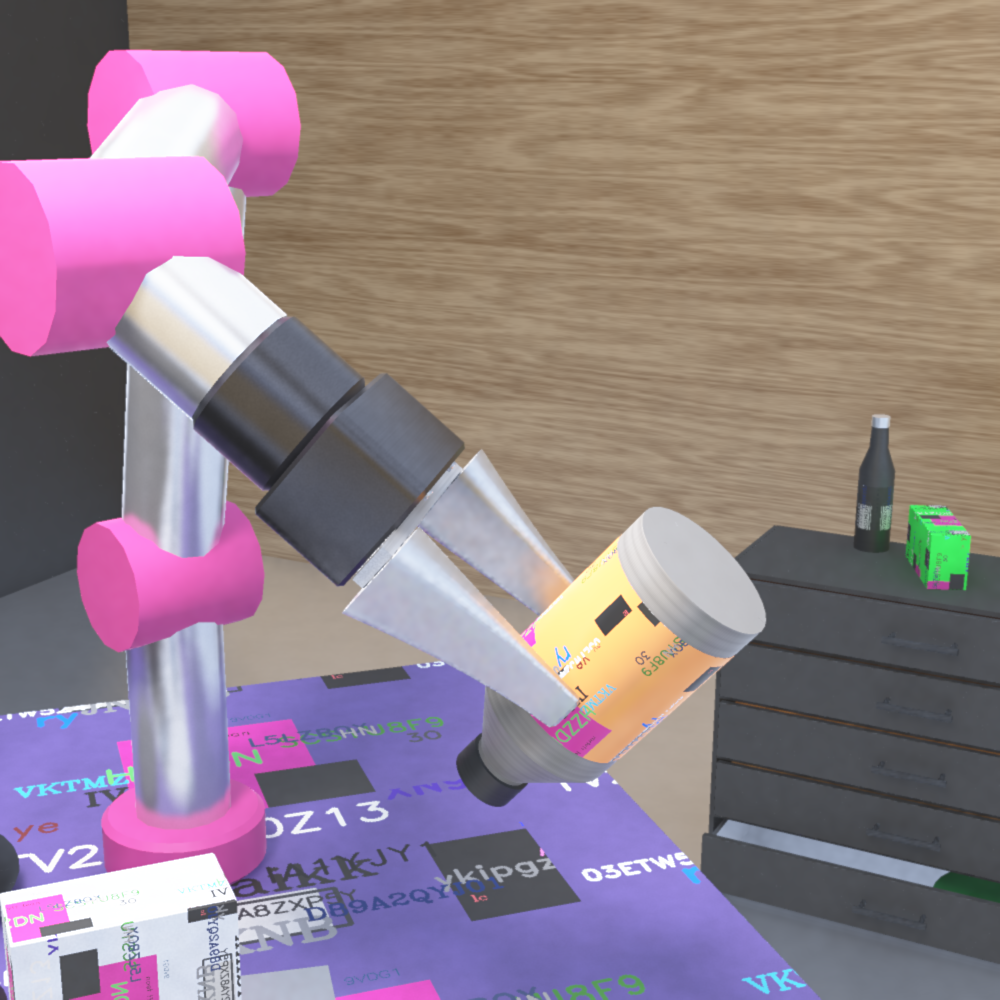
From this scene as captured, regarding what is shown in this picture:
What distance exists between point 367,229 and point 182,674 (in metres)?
3.172

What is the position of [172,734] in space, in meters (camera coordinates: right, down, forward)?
(-0.191, 0.137, 0.885)

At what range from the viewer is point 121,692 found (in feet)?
11.115

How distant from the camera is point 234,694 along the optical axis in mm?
1187

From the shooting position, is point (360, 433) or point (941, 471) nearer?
point (360, 433)

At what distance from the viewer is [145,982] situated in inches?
21.68

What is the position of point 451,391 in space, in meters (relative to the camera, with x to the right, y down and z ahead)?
(-0.126, -0.282, 3.938)

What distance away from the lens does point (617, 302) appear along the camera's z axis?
3662 mm

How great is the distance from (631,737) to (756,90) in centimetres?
300.1

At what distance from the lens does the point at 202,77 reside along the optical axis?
0.749 metres

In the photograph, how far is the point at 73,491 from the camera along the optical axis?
418.5 centimetres

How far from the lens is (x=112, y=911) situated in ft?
1.798

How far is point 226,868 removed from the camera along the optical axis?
2.946 feet

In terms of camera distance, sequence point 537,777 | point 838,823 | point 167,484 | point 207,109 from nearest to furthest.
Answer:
1. point 537,777
2. point 207,109
3. point 167,484
4. point 838,823

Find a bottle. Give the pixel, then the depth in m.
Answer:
(619, 655), 0.582 m

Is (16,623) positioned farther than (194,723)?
Yes

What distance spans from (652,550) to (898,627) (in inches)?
73.94

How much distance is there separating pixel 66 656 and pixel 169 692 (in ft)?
9.367
